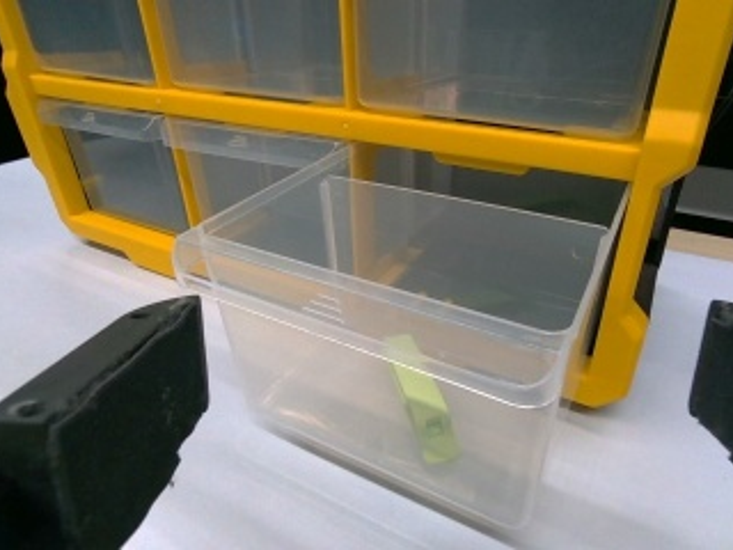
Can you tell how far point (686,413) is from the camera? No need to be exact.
0.21 m
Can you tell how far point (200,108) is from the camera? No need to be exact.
0.26 m
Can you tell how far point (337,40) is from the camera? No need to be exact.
0.21 m
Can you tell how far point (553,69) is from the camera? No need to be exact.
0.17 m
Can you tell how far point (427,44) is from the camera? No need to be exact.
0.19 m
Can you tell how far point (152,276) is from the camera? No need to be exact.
0.34 m
